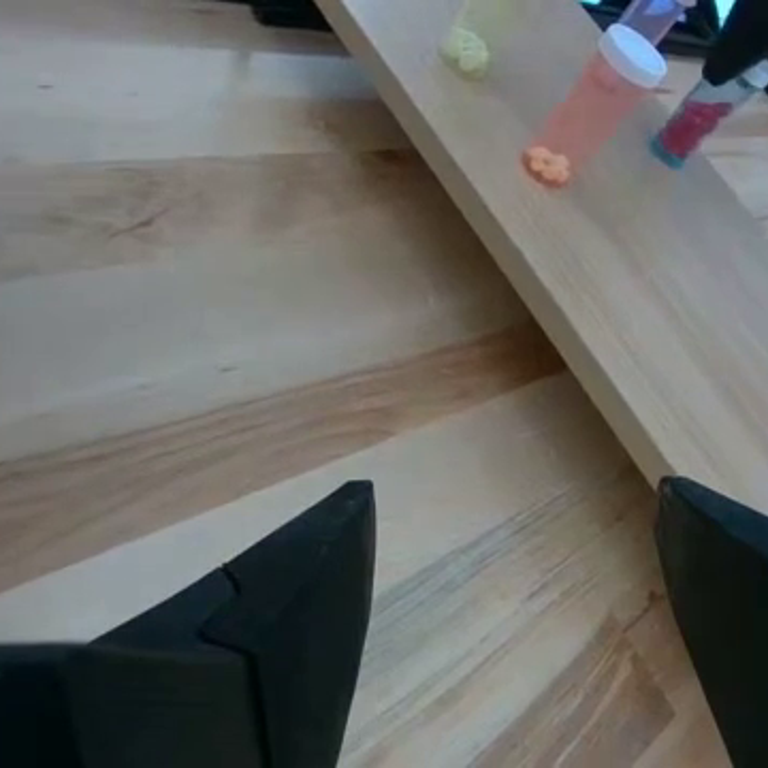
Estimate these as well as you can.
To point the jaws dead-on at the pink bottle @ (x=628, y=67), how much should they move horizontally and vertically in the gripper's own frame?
Move the gripper 2.1 in right and 3.2 in up.

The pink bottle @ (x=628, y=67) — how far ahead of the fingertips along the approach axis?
7.0 in from the fingertips.

